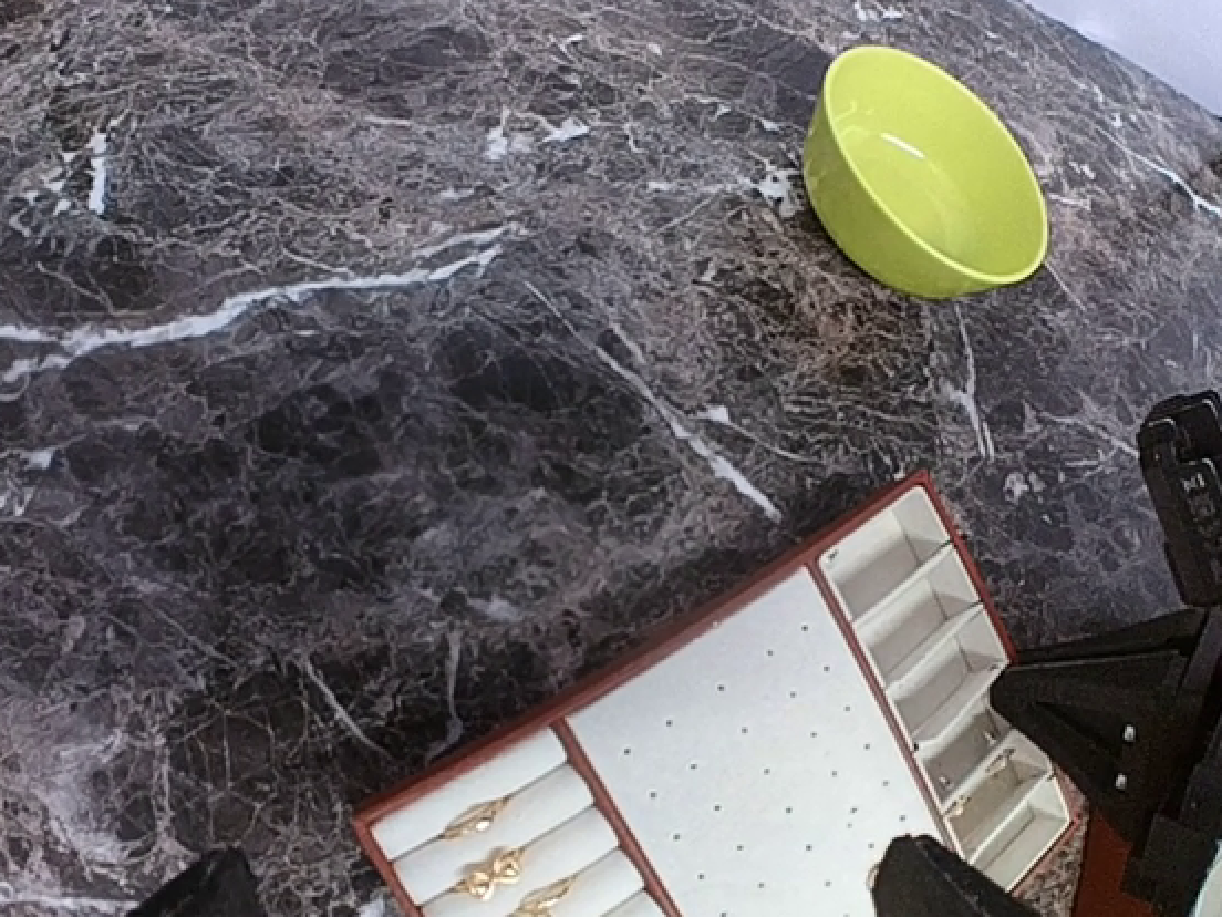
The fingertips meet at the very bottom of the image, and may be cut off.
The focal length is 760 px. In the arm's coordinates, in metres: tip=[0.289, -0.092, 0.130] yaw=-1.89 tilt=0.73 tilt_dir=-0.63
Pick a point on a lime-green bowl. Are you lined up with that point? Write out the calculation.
Lime-green bowl: at (919, 182)
Going straight down, the gripper lands at: (469, 803)
Error right in the picture ≈ 0.194 m
Error up in the picture ≈ 0.237 m
Picture right, in the arm's axes = (cos(yaw), sin(yaw)) = (cos(-1.89), sin(-1.89)) = (-0.314, -0.949)
Picture up, in the arm's axes = (-sin(yaw), cos(yaw)) = (0.949, -0.314)
Move = error right × picture right + error up × picture up = 0.194 × (-0.314, -0.949) + 0.237 × (0.949, -0.314) = (0.164, -0.259) m
Target = tip + move = (0.289, -0.092) + (0.164, -0.259) = (0.453, -0.351) m
Distance to move = √(0.164² + (-0.259)²) = 0.307 m
Lined up (within 0.02 m)? 0.307 ≥ 0.02, so no
